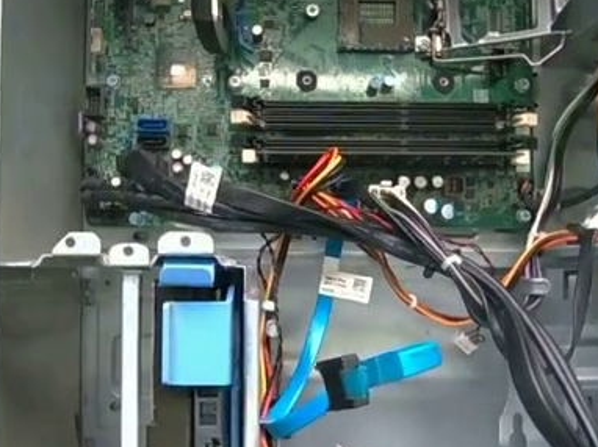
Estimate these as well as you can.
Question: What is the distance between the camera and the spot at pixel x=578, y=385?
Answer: It's roughly 243 millimetres from the lens.

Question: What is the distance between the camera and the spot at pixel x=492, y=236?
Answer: It's roughly 346 millimetres from the lens.

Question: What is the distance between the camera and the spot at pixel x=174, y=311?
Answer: It's roughly 193 millimetres from the lens.

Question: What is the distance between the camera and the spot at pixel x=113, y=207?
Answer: It's roughly 324 millimetres from the lens.

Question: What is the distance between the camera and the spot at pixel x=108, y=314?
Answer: It's roughly 344 millimetres from the lens.

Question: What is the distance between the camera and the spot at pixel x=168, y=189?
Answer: It's roughly 272 millimetres from the lens.

